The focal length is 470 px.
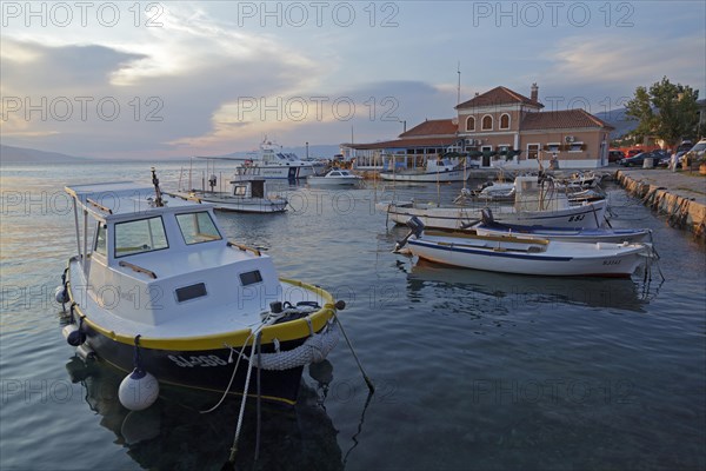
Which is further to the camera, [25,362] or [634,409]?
[25,362]

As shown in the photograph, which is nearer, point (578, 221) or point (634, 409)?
point (634, 409)

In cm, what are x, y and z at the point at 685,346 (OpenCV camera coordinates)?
(719, 240, 1009)

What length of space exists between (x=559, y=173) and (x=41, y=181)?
8064 centimetres

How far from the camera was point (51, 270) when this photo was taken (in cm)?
1797

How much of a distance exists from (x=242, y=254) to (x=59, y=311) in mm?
7318

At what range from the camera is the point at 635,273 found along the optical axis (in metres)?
16.2

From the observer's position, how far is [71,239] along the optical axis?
24.3 metres

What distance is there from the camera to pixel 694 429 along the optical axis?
7.09 metres

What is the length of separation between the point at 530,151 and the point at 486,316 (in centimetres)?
4829

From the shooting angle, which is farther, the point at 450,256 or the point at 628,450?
the point at 450,256

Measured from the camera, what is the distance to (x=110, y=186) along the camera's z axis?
11.4 m

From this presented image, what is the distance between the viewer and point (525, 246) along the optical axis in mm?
17031

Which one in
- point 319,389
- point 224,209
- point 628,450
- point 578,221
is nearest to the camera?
point 628,450

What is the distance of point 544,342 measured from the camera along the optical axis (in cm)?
1061

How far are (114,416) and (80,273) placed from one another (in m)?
4.83

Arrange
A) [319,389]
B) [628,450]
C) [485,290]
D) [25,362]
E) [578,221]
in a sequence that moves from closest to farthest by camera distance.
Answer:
[628,450] → [319,389] → [25,362] → [485,290] → [578,221]

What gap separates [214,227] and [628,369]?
29.5 ft

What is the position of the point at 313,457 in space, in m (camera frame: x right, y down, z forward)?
(-0.57, 3.21, 6.75)

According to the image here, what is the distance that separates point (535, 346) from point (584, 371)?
1320mm

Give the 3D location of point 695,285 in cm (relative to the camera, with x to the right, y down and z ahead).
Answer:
(1055, 154, 1436)

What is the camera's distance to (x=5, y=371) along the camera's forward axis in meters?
9.74

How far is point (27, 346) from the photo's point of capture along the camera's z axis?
35.8ft
